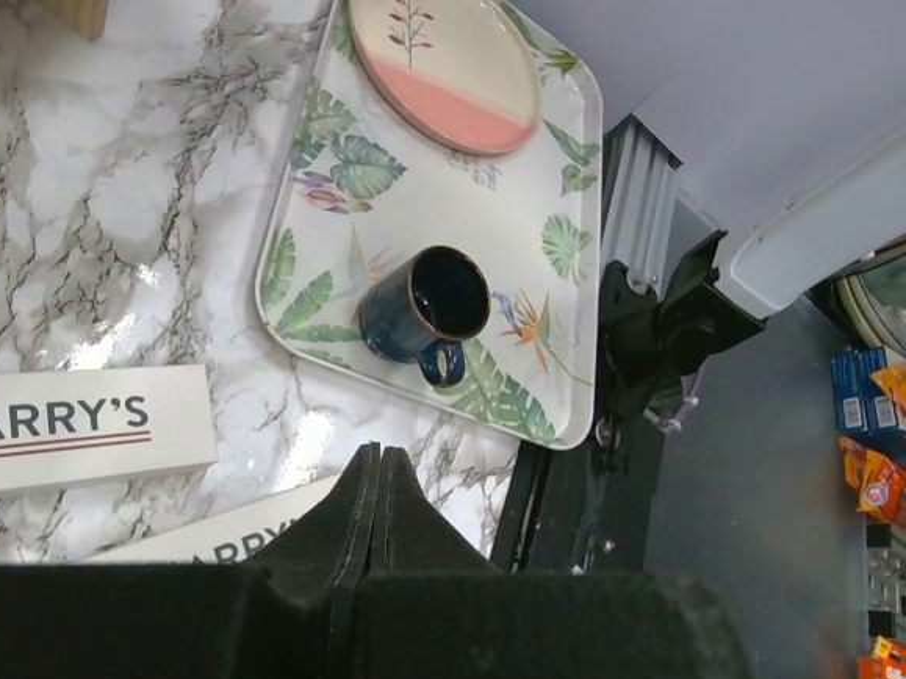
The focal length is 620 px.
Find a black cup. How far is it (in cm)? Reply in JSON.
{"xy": [407, 319], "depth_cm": 38.2}
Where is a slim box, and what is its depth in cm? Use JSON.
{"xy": [24, 431], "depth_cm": 29.1}
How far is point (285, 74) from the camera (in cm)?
47.1
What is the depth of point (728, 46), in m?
0.616
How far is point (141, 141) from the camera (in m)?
0.396
